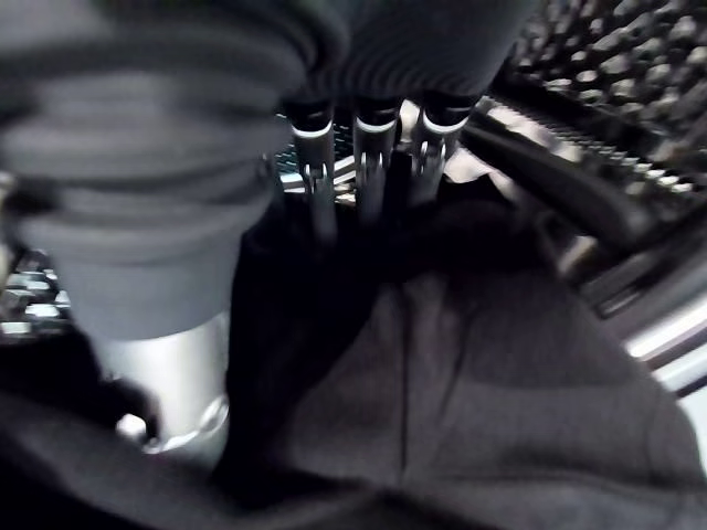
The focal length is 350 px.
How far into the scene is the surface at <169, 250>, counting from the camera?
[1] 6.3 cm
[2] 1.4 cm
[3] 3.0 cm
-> 1
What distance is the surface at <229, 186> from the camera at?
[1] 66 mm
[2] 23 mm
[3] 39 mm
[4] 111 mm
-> 1
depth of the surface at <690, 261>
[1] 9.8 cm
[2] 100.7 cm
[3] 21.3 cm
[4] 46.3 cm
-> 1
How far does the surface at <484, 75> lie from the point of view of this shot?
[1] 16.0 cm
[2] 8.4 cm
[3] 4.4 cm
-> 2
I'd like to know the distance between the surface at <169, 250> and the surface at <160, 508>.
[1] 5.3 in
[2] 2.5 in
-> 2
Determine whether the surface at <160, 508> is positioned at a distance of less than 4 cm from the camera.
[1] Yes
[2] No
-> 2
